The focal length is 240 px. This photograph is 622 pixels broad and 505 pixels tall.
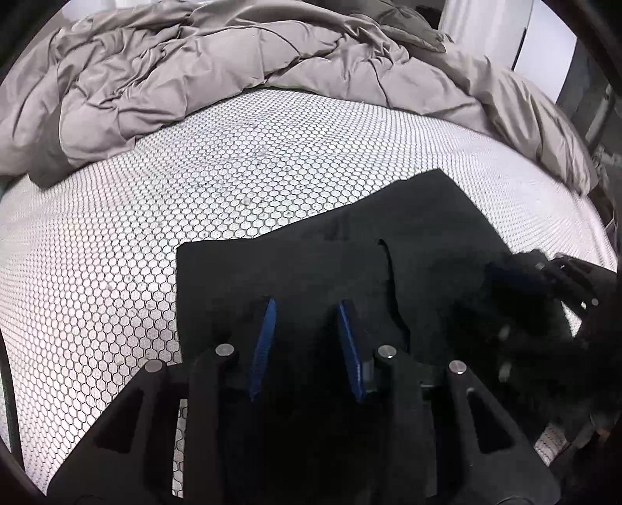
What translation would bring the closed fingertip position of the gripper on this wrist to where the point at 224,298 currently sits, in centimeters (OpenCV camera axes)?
(-4.8, -0.3, 0.8)

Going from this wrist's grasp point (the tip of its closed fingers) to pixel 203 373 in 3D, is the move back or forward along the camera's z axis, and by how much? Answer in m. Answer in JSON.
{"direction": "back", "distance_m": 0.065}

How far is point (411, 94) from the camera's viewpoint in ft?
1.349

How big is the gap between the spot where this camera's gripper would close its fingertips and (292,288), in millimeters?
21

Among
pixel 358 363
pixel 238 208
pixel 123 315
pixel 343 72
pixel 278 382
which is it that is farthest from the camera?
pixel 343 72

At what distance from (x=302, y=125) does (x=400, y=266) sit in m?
0.263

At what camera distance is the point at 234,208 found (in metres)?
0.231

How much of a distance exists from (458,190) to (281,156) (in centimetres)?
21.7

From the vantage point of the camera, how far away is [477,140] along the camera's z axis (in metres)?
0.395

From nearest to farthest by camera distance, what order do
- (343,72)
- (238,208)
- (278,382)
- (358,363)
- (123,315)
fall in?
(358,363)
(278,382)
(123,315)
(238,208)
(343,72)

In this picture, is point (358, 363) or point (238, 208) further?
point (238, 208)

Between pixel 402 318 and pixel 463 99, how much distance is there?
1.998 ft

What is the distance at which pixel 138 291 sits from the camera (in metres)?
0.176

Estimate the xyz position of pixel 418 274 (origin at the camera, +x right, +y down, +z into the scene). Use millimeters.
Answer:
(82, 20, 158)

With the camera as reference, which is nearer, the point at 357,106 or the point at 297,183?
the point at 297,183

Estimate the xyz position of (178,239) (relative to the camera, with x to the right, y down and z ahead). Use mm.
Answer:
(-120, -7, 209)

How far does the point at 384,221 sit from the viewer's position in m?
0.191

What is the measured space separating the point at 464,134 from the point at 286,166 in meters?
0.419

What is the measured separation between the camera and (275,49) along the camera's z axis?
36.3cm

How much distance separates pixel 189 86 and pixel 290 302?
0.411 metres

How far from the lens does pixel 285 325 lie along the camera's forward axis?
5.22 inches

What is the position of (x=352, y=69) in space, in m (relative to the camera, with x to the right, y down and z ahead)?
(0.098, -0.360, 0.385)

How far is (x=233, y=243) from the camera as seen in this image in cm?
16.6

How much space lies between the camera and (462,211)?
8.15 inches

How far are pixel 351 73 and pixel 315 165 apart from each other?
0.288 m

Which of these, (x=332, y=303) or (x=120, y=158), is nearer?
(x=332, y=303)

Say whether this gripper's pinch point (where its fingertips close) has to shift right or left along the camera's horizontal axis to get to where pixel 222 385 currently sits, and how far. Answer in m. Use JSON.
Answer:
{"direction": "left", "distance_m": 0.025}
